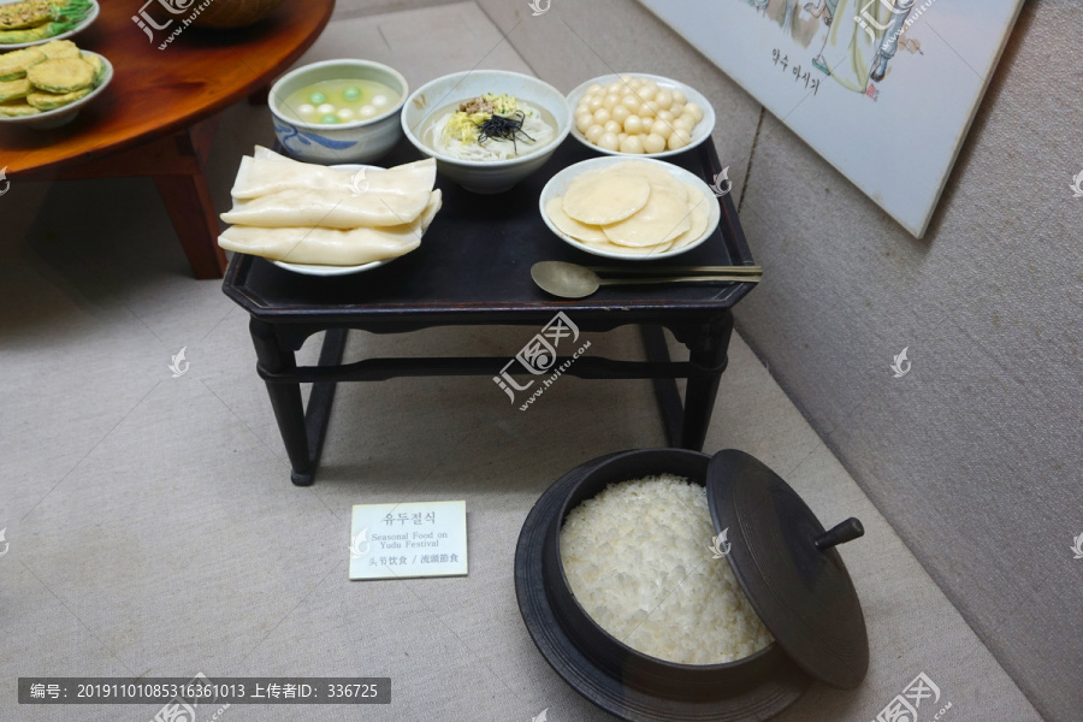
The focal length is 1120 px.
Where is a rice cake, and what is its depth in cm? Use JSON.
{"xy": [331, 241], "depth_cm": 104.2}
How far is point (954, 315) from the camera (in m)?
1.076
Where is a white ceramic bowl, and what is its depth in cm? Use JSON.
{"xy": [605, 163], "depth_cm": 117.4}
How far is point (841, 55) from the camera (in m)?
1.123
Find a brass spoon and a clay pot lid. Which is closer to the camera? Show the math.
Brass spoon: pixel (591, 280), depth ≈ 107.1 cm
Clay pot lid: pixel (791, 567), depth ≈ 94.9 cm
Compare the depths: 94.9 < 107.1
Closer: clay pot lid
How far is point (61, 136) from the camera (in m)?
1.325
